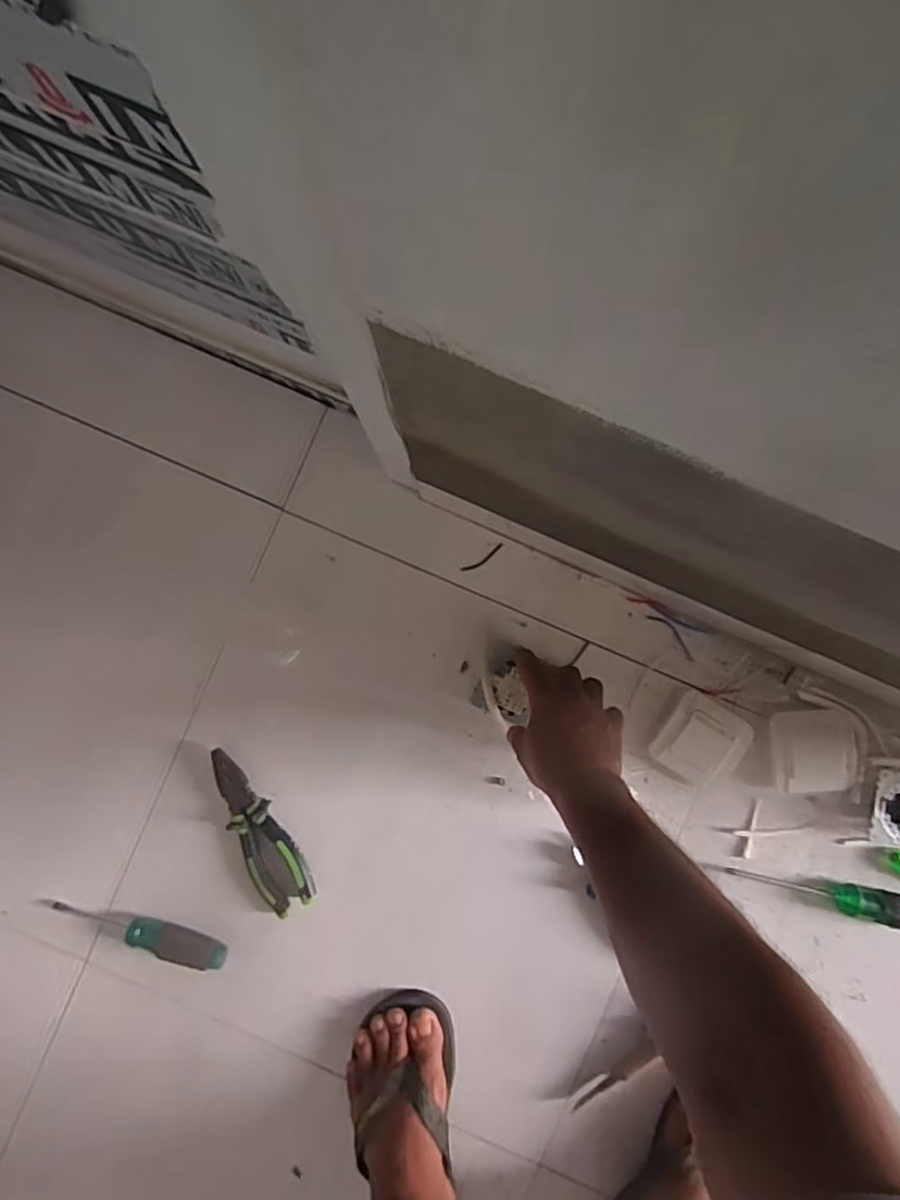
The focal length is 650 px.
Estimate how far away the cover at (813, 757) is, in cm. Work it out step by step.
Edges: (770, 751), (859, 751)
Physical size across the view ≈ 8.9 cm
Size in pixels = 859 - 770 = 89 px
Depth = focal length * physical size / size in pixels = 650 * 8.9 / 89 = 65.0 cm
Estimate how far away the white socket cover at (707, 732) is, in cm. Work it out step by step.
Edges: (725, 707), (677, 780)
Physical size across the view ≈ 8.8 cm
Size in pixels = sqrt((725 - 677)^2 + (780 - 707)^2) = 87 px
Depth = focal length * physical size / size in pixels = 650 * 8.8 / 87 = 65.7 cm
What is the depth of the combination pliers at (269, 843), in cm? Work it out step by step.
Edges: (217, 748), (303, 905)
Physical size across the view ≈ 18.1 cm
Size in pixels = sqrt((303 - 217)^2 + (905 - 748)^2) = 179 px
Depth = focal length * physical size / size in pixels = 650 * 18.1 / 179 = 65.7 cm
